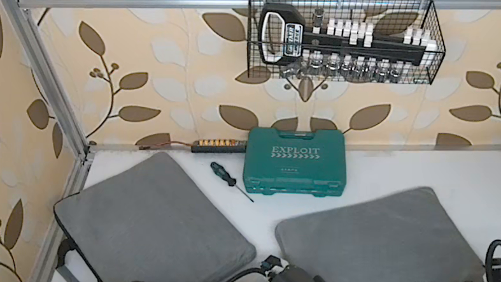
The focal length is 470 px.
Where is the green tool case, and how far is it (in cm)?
(279, 162), 115.2 cm
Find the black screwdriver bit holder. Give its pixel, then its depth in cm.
(200, 144), 122.3 cm
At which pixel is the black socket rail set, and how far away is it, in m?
(281, 32), 0.860 m
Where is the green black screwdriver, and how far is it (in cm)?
(216, 166), 117.5 cm
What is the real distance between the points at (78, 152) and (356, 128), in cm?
74.5
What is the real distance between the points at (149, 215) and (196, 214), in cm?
10.6
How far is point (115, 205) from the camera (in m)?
1.088
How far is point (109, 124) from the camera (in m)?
1.218
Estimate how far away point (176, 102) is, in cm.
116.0
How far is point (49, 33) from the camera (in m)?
1.022
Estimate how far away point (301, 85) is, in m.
1.124
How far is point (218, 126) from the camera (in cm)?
121.6
